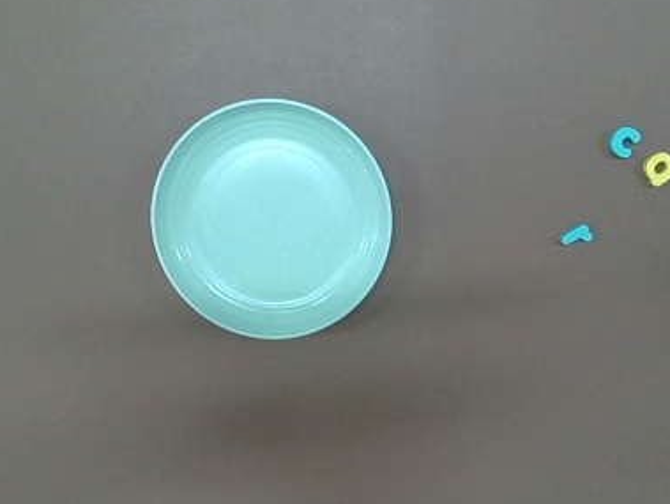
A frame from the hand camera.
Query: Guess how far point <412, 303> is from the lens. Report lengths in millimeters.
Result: 611 mm
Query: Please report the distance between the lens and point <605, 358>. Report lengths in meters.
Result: 0.622 m
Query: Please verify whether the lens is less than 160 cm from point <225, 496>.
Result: Yes
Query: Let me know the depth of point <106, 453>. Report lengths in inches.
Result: 24.7 in
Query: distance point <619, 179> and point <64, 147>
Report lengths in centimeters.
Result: 47.3 cm
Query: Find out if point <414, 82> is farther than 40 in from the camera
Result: No
